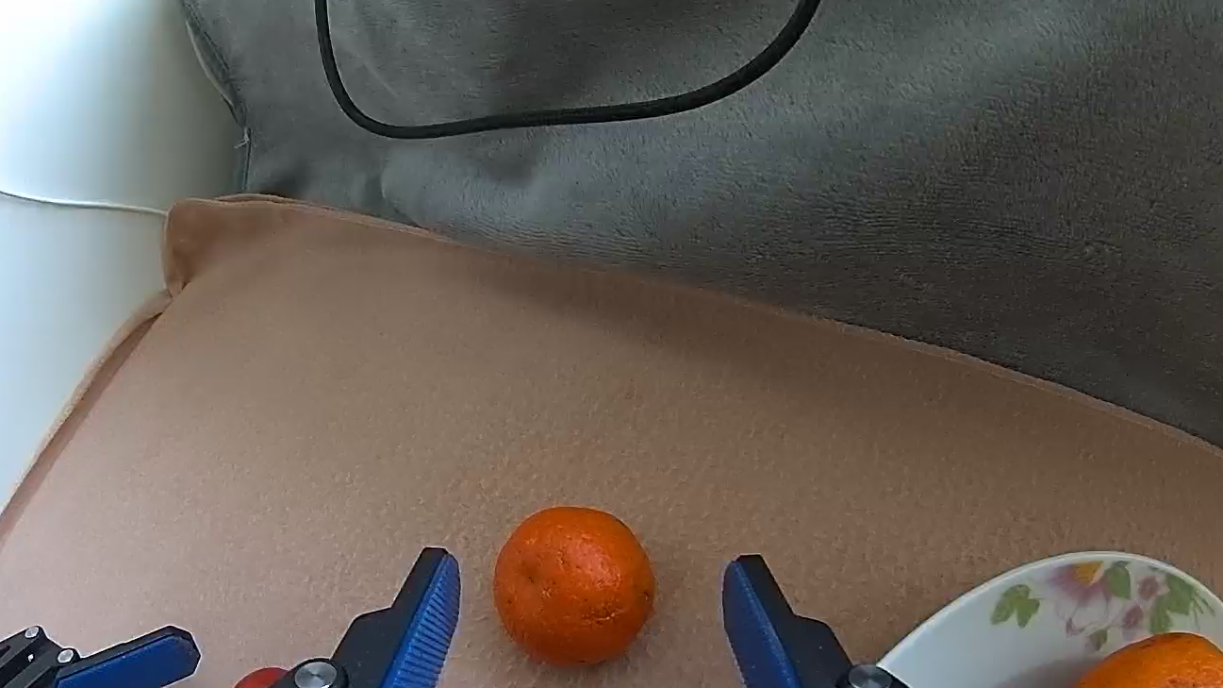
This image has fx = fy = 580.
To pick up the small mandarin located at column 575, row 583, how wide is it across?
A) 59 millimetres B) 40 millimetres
B) 40 millimetres
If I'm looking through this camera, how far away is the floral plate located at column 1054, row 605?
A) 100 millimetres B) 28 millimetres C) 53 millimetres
A) 100 millimetres
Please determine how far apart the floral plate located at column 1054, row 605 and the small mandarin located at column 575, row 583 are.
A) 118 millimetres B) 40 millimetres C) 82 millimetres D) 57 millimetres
A) 118 millimetres
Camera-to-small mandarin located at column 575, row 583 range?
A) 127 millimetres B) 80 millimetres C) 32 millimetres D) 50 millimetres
A) 127 millimetres
